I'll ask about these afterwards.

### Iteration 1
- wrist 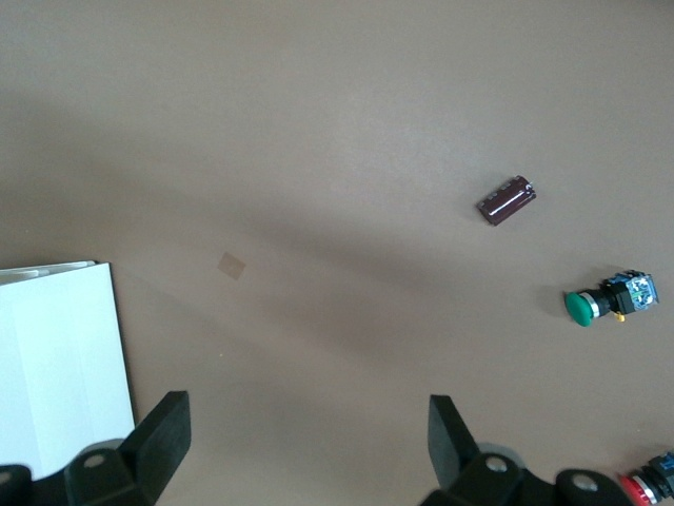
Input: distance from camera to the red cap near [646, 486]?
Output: About 17.8 inches from the camera.
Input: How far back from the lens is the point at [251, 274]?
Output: Looks like 19.3 inches.
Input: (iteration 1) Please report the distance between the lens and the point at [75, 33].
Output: About 18.5 inches.

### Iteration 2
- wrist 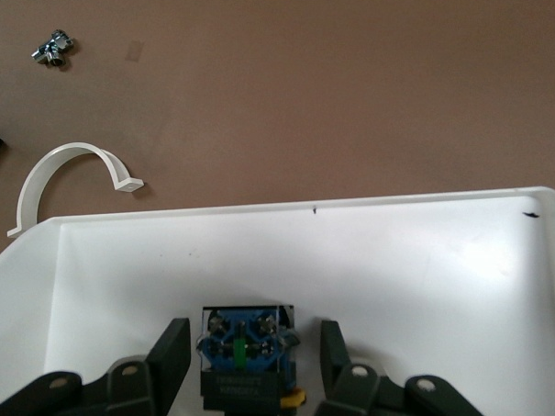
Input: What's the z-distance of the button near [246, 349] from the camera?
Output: About 5.4 inches from the camera.

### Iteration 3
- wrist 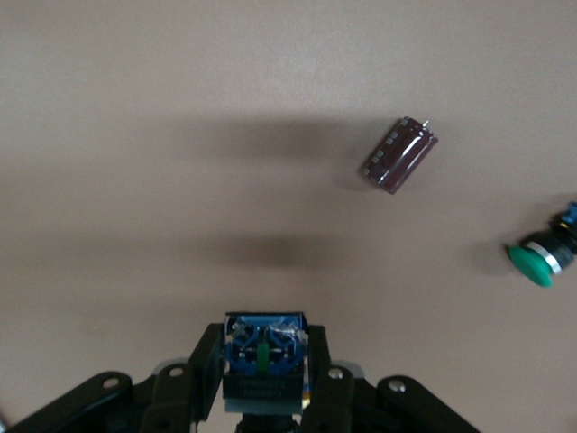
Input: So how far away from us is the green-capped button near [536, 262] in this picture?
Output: The camera is 10.5 inches from the green-capped button near [536, 262].
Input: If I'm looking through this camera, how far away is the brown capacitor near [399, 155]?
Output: It's 9.8 inches away.
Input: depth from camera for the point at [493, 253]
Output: Roughly 11.6 inches from the viewpoint.
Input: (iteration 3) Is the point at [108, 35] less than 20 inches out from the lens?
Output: Yes.
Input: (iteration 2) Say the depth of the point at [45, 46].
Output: Somewhere near 20.3 inches.
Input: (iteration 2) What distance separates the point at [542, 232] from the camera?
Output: The depth is 5.8 inches.
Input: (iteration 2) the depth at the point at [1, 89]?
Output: Close to 21.6 inches.
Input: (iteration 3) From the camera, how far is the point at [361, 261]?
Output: Approximately 11.9 inches.
